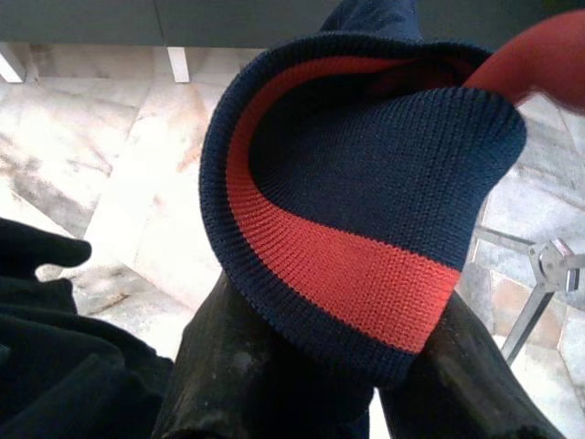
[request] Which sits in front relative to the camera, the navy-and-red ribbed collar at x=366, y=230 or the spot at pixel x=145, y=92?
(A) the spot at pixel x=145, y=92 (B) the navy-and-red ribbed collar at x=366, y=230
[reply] B
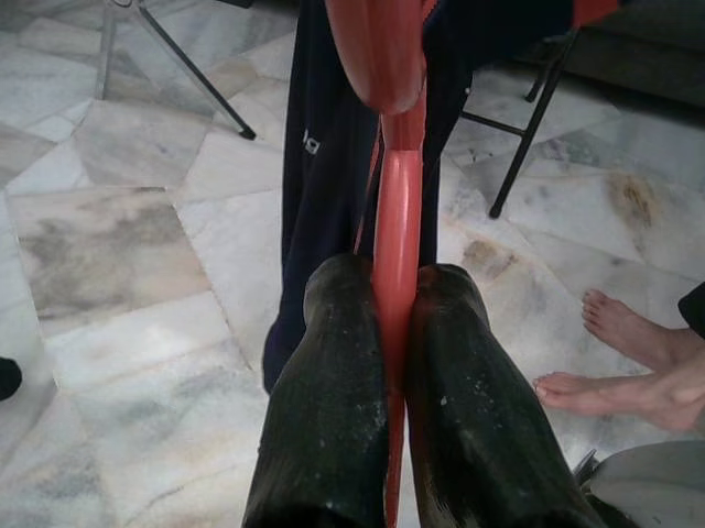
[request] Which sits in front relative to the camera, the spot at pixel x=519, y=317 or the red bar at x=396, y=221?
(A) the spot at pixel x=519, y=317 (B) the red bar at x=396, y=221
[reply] B
